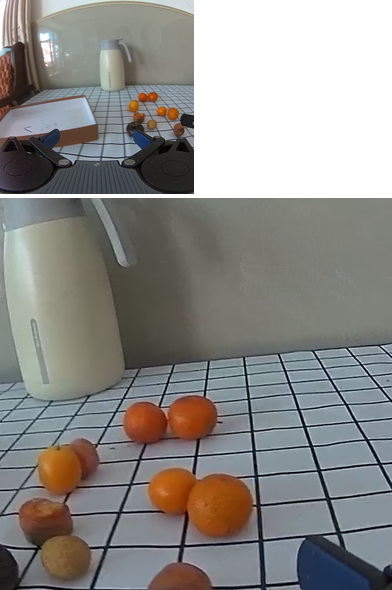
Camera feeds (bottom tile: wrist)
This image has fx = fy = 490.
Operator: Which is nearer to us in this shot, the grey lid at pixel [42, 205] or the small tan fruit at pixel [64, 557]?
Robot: The small tan fruit
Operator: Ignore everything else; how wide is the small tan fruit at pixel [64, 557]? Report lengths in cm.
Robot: 3.0 cm
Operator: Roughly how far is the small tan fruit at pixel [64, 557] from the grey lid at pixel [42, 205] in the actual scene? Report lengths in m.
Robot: 0.423 m
